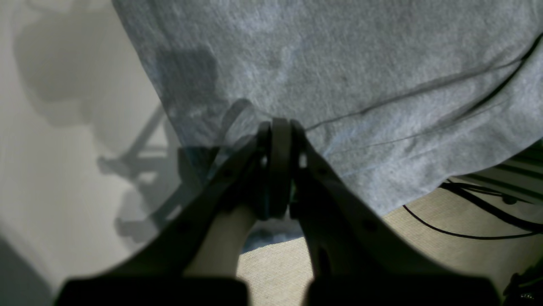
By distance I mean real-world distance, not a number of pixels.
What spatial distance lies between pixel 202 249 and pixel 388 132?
21.3 centimetres

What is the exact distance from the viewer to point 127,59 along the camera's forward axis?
0.179 metres

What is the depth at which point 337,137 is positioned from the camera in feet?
0.693

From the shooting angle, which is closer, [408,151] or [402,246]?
[402,246]

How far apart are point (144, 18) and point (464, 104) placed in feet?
1.018

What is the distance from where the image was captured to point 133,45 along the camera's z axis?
178 mm

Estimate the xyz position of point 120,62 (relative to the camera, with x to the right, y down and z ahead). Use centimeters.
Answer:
(-12.2, -7.3, 17.9)

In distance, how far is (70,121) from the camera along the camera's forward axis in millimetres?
184

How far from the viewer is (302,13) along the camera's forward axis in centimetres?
18.9

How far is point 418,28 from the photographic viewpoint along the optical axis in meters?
0.208

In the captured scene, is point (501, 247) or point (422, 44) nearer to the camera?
point (422, 44)

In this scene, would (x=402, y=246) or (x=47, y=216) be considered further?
(x=47, y=216)

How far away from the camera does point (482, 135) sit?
0.843 ft

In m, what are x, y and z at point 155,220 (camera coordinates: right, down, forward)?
(-0.108, 0.058, 0.205)

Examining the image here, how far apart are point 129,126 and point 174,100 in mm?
43

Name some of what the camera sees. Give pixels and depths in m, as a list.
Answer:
- fabric (360, 63): 0.204 m

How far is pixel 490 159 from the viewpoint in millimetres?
262

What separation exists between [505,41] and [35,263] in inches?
20.13
